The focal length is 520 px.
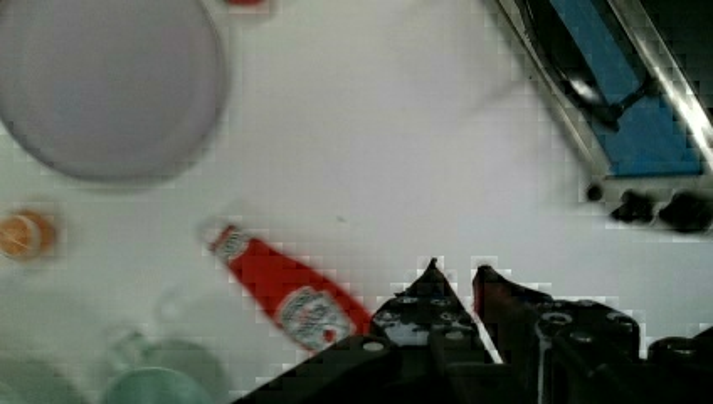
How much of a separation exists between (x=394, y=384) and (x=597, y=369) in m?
0.039

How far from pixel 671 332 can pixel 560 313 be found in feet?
1.749

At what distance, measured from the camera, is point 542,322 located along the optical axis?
0.410 ft

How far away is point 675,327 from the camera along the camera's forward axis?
56.4 cm

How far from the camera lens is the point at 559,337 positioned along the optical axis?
11.8 centimetres

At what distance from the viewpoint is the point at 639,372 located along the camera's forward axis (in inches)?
3.37

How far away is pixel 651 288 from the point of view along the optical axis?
0.564 metres

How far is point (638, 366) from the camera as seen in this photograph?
3.48 inches

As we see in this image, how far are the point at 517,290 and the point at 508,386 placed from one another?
70 mm

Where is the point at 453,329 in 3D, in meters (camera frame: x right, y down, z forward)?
(0.020, 0.030, 0.117)

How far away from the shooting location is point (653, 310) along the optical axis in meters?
0.563

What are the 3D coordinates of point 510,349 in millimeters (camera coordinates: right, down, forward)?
(41, 43, 148)

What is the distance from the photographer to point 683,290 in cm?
56.4

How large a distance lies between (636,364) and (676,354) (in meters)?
0.021

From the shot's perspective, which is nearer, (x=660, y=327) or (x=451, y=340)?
(x=451, y=340)
